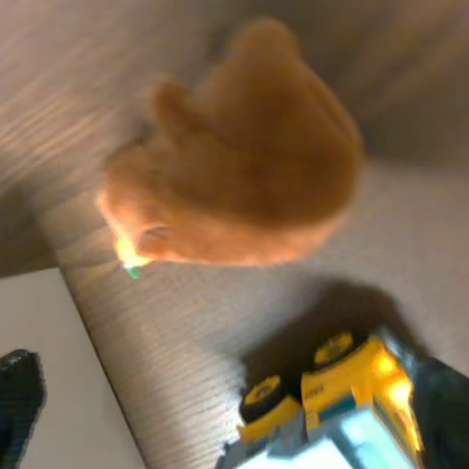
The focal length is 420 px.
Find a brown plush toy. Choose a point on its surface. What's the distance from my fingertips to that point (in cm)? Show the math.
Where the fingertips would meet: pixel (220, 388), depth: about 9.5 cm
Brown plush toy: pixel (227, 193), depth: about 16.1 cm
Ahead = object depth - fingertip depth = 16.1 - 9.5 = 6.6 cm
Right of the fingertips: about 0.2 cm
Down from the fingertips: about -5.0 cm
Total distance = sqrt(ahead^2 + right^2 + down^2) = sqrt(6.6^2 + 0.2^2 + (-5.0)^2) = 8.3 cm
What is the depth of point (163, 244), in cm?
18.2
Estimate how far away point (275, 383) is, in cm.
21.3
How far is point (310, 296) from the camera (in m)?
0.227
